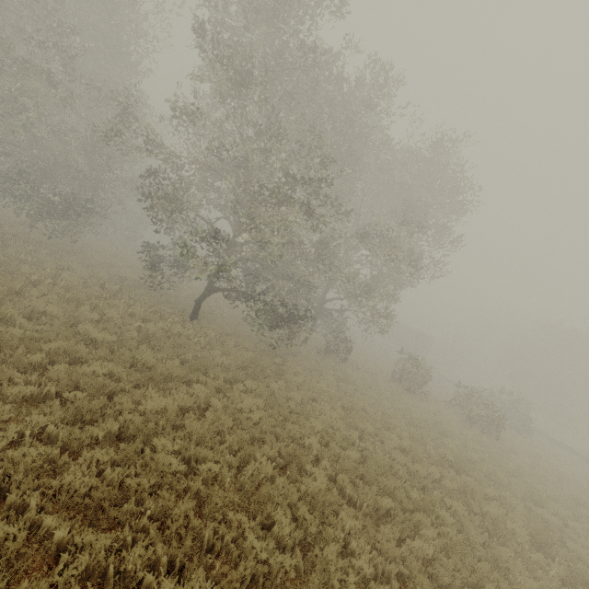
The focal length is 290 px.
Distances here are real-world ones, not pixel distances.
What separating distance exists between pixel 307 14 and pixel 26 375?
49.4ft

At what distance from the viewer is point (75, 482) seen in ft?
15.1

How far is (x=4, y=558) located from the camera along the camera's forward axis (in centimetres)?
338

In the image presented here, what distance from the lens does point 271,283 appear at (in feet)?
58.0

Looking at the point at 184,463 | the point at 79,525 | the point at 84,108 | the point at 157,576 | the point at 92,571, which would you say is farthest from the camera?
the point at 84,108

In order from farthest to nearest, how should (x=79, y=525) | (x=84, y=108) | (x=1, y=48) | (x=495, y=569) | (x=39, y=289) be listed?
(x=84, y=108)
(x=1, y=48)
(x=39, y=289)
(x=495, y=569)
(x=79, y=525)

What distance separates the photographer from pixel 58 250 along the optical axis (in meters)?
19.6

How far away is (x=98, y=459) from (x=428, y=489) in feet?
32.0

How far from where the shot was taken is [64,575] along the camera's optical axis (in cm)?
355

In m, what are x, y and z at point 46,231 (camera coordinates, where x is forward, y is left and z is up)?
(18.38, 15.48, 3.93)

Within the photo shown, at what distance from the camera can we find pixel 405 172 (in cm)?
1966

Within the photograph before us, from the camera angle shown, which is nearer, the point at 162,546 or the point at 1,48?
the point at 162,546

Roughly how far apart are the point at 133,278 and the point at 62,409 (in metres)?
16.7

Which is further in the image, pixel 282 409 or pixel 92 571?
pixel 282 409

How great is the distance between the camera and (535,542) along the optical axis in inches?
353

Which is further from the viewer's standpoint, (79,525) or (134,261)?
(134,261)

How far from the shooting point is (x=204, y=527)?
4.92m

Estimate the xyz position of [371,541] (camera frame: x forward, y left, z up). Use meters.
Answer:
(6.17, -1.61, -5.18)

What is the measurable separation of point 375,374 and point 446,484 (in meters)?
13.5

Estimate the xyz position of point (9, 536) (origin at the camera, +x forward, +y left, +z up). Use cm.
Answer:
(373, 361, -306)

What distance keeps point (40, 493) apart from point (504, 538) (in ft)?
36.3

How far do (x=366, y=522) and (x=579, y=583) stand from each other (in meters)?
6.34
